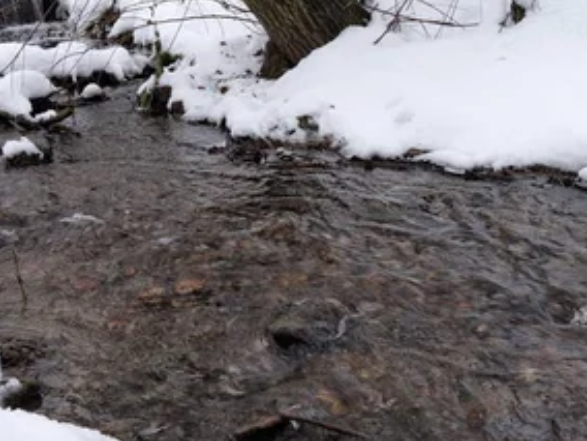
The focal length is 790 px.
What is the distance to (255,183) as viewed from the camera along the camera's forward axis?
5430mm

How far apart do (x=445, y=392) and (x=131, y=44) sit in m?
8.38

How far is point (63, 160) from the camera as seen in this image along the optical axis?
616 cm

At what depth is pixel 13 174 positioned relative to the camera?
5.87 m

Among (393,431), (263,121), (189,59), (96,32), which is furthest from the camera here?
(96,32)

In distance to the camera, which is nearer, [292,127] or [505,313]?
[505,313]

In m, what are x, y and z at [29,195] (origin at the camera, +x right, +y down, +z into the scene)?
(-1.75, -0.16, 5.40)

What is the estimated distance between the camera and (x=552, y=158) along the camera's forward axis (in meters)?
5.09

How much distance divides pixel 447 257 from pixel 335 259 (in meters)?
0.59

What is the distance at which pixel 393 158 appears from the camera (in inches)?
221

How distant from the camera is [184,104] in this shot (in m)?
7.38

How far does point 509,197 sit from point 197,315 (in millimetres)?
2215

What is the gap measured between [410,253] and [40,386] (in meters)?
1.99

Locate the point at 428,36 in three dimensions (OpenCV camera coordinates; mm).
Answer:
(1184, -1601, 6833)

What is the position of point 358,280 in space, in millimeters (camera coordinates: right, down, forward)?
(324, 297, 3864)

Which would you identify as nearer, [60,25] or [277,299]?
[277,299]

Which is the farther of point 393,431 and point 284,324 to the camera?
point 284,324

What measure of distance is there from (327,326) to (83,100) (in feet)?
17.6

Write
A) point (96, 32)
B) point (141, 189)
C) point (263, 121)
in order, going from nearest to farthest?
point (141, 189) → point (263, 121) → point (96, 32)

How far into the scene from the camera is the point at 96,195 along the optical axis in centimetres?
531

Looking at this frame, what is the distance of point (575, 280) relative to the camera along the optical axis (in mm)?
3707

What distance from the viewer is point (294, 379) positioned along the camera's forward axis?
3.06 m

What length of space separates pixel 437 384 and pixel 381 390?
219 millimetres
